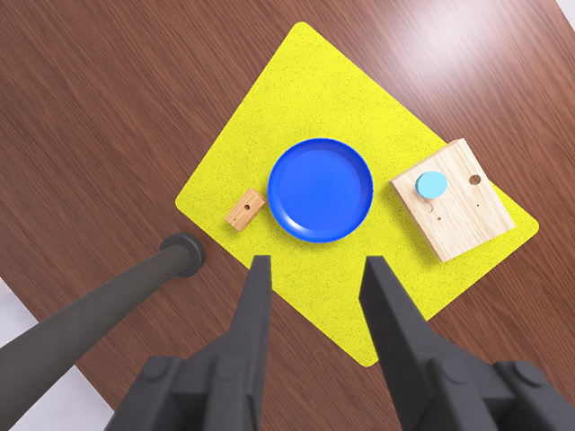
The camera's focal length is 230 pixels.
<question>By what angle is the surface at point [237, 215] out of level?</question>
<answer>2°</answer>
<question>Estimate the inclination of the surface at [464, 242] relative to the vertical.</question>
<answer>90°</answer>
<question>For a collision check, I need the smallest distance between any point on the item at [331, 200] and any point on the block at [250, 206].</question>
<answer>0.006 m</answer>
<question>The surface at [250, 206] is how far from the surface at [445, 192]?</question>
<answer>0.308 m</answer>
